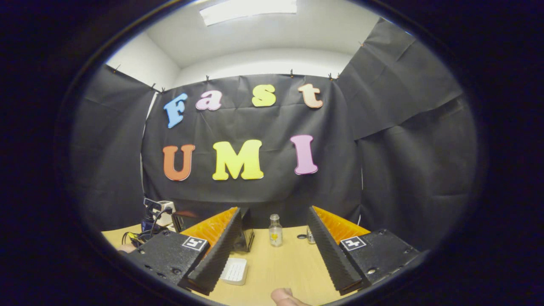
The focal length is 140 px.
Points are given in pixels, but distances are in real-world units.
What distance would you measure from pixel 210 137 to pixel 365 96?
1.21m

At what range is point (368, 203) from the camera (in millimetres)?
716

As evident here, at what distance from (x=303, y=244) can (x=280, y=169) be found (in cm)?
55.2

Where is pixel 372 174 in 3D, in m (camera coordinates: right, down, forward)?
(0.664, 0.140, 0.724)

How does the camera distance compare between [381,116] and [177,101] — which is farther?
[177,101]

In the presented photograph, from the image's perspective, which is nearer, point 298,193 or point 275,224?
point 275,224

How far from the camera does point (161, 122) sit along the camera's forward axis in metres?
0.94

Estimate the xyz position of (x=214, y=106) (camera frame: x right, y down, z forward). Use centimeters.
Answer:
(-47.9, -46.1, 99.3)

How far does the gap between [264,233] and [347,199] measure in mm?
626

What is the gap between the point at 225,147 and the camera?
928 millimetres

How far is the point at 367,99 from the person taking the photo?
2.373 ft

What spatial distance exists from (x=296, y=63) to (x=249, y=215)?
7.755 ft

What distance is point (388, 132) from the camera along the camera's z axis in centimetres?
57.4

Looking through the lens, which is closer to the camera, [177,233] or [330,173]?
[177,233]

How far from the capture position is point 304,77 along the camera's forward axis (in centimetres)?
113.8

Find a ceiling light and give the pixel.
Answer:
(248, 10)

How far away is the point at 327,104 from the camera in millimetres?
1011

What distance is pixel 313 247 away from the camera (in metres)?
0.47
